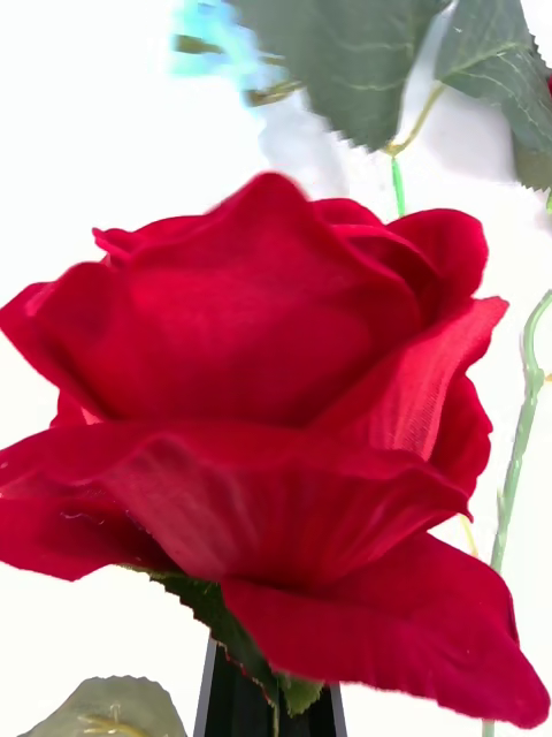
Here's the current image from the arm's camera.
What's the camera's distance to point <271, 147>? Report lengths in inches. 6.7 inches.
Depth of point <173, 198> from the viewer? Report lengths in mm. 162 millimeters.
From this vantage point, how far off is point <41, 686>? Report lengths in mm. 169 millimeters.
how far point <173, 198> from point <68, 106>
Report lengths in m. 0.044 meters.
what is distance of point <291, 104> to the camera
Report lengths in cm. 16.9 centimeters.
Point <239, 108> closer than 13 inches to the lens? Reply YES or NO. YES.
